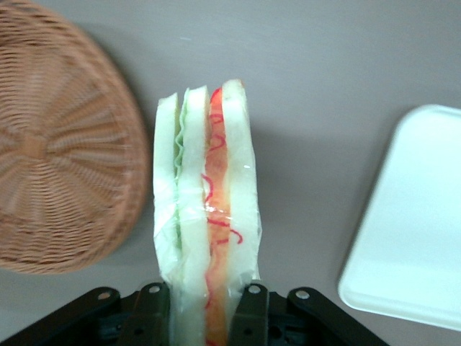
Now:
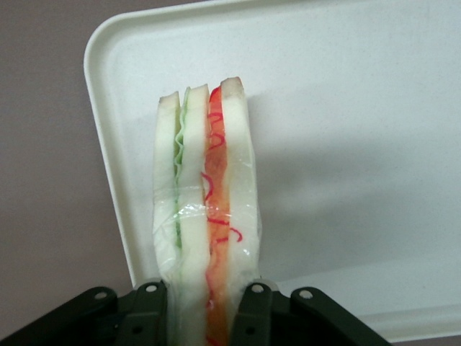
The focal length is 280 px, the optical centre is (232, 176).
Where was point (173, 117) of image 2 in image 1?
moved
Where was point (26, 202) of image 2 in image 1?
[308, 182]
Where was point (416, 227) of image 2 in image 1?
out of view
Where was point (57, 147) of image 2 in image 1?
[347, 158]
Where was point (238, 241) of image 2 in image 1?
moved
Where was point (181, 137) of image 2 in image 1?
moved
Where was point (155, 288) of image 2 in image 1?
on the gripper
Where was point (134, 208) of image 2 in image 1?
[372, 209]
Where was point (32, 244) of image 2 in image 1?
[297, 208]
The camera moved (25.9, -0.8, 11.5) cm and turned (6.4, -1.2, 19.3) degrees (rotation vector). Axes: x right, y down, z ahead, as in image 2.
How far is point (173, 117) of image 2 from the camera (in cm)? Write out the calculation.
Match in image 1: it moved, so can't triangulate
Depth ≈ 14.5 cm
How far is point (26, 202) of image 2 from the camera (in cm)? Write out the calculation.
Match in image 1: (308, 182)
Lens distortion: small
Corrected for the turn = (308, 182) rotated by (-6.4, 1.2, -19.3) degrees = (317, 186)
Parallax in x = 317 - 26 = 291 px
Pixels from centre = 317 - 232 = 85 px
Depth = (focal length * move right - pixels from centre * move ahead) / parallax = (280 * 25.9 - 85 * 11.5) / 291 = (7252 - 977.5) / 291 = 6274.5 / 291 = 21.6 cm
